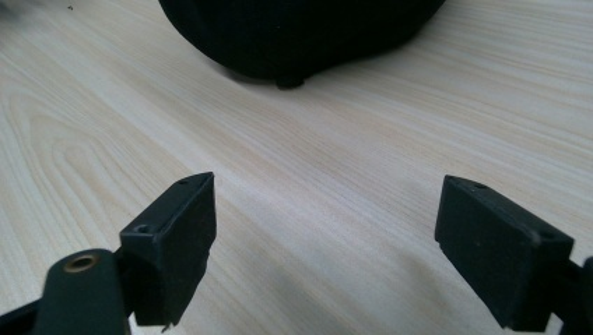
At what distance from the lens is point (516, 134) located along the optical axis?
142 millimetres

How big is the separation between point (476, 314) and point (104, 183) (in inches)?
6.96

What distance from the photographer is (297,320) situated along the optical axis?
0.108 metres

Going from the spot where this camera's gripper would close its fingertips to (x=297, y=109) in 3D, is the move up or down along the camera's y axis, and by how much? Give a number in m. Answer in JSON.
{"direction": "up", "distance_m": 0.039}

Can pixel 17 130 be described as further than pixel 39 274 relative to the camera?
Yes

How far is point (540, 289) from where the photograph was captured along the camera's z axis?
0.061m

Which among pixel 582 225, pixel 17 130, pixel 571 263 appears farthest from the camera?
pixel 17 130

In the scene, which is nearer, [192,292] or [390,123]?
[192,292]

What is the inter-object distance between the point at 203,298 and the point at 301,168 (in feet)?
0.231

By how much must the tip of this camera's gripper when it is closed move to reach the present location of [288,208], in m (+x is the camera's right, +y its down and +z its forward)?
(-0.012, 0.012, 0.023)

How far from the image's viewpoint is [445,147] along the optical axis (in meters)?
0.144

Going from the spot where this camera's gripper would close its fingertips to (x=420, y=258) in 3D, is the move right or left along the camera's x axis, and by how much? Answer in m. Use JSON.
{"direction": "right", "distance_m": 0.038}

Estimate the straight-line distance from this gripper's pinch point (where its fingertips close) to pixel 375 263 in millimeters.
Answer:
37

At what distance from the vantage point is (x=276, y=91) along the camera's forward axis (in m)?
0.185

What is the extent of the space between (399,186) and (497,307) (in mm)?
70

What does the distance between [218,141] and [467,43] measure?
0.163 meters

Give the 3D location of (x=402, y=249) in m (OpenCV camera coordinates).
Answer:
(0.041, 0.032, 0.118)

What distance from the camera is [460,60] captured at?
7.08 inches

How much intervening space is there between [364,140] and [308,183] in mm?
37

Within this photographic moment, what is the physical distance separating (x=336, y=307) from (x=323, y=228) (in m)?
0.031

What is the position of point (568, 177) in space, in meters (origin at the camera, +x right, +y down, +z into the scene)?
(0.114, 0.004, 0.126)

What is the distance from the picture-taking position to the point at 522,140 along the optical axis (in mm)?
140

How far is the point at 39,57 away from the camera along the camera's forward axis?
0.252m

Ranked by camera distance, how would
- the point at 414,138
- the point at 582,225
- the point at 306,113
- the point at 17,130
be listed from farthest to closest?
the point at 17,130, the point at 306,113, the point at 414,138, the point at 582,225

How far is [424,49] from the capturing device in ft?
0.624

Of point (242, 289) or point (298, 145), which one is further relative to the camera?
point (298, 145)

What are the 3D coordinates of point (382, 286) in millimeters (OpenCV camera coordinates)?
(32, 44, 111)
